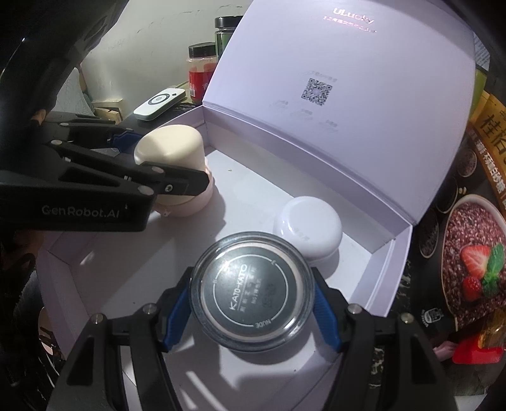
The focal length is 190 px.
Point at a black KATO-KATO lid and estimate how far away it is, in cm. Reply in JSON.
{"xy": [253, 291], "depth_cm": 9.2}
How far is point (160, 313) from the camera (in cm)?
7.3
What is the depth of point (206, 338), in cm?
11.6
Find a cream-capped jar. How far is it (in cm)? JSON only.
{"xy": [172, 149], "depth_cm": 11.5}
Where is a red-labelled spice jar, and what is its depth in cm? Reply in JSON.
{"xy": [202, 73], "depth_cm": 23.4}
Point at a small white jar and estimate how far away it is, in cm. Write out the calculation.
Location: (308, 228)
Endpoints: (284, 205), (337, 248)
Span in pixels = sqrt((337 - 284)^2 + (248 - 205)^2) = 68 px
True span ≈ 4.7 cm
Depth = focal length * true span / span in pixels = 190 * 4.7 / 68 = 13.1 cm
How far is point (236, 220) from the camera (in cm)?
16.6
